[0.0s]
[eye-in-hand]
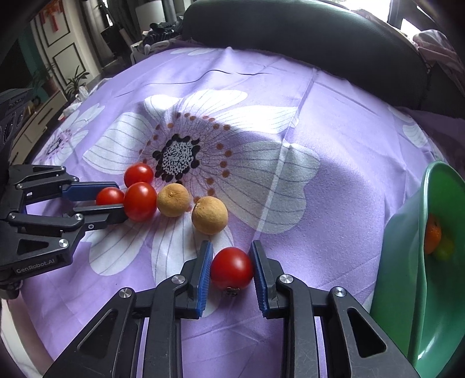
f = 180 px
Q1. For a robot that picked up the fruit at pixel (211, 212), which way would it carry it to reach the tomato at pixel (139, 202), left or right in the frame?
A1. Left.

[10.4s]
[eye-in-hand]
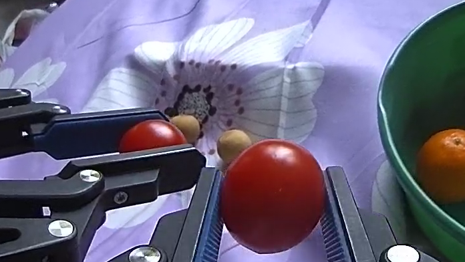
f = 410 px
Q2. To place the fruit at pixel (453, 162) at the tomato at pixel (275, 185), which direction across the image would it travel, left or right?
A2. Left.

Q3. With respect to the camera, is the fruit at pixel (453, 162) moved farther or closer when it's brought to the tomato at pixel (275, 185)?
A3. Closer.

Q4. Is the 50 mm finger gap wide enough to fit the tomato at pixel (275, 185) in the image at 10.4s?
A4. Yes.

